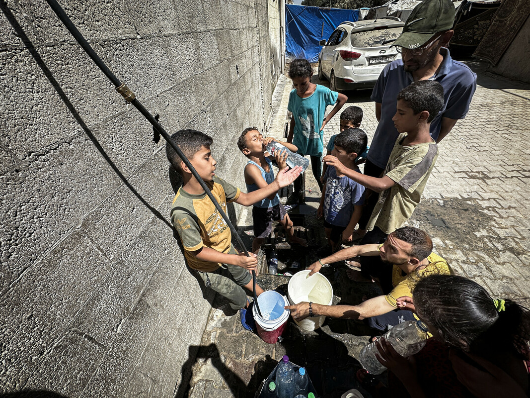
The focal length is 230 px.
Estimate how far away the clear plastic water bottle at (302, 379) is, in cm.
173.8
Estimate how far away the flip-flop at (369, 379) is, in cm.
198.9
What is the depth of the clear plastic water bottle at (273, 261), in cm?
308.2
